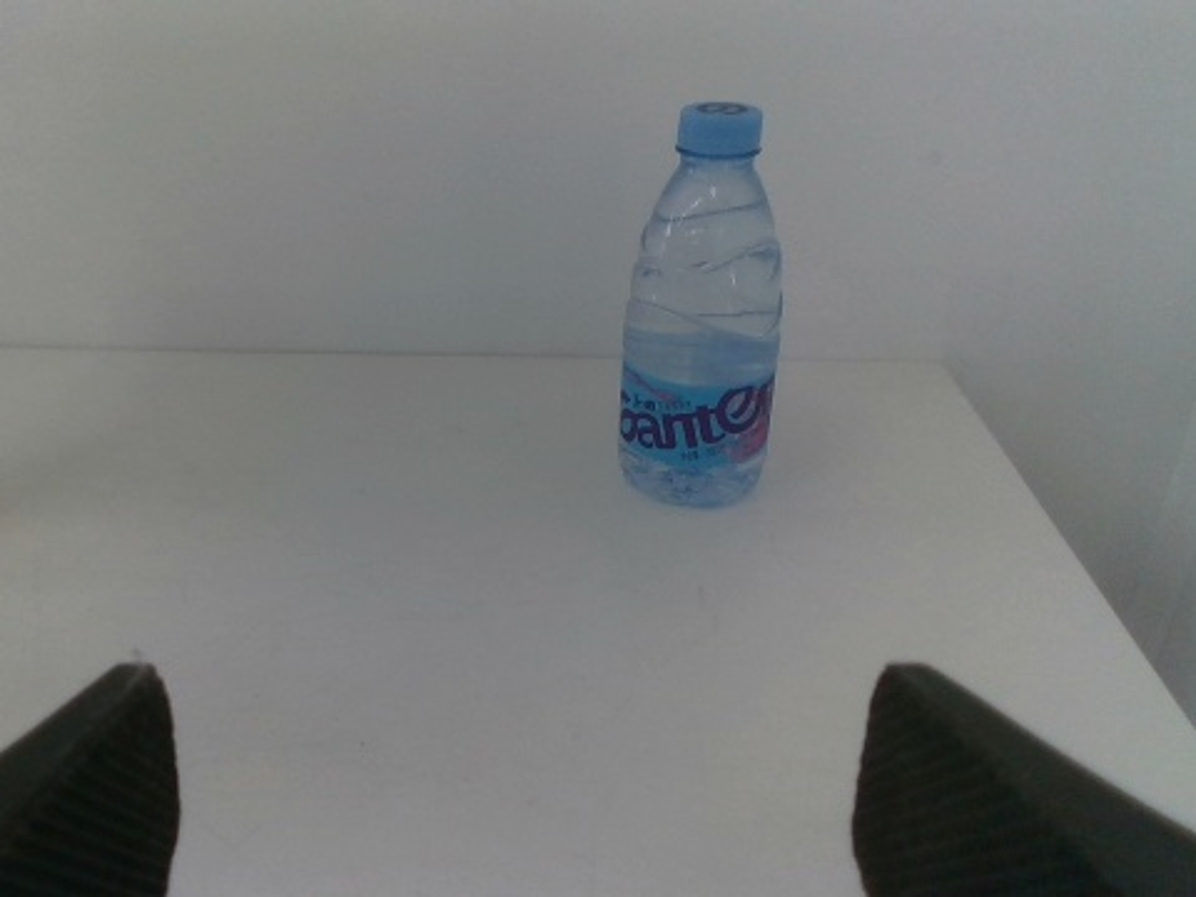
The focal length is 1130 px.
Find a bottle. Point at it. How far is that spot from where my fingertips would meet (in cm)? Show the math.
Where the fingertips would meet: at (520, 747), depth ≈ 11.9 cm
Bottle: at (703, 282), depth ≈ 44.1 cm
Ahead = object depth - fingertip depth = 44.1 - 11.9 = 32.2 cm
Right of the fingertips ≈ 9.0 cm
Down from the fingertips ≈ -9.6 cm
Distance = √(ahead² + right² + down²) = √(32.2² + 9.0² + (-9.6)²) = 34.8 cm
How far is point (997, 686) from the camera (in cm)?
38.0
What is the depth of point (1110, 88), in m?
0.546
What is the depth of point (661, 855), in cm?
32.0
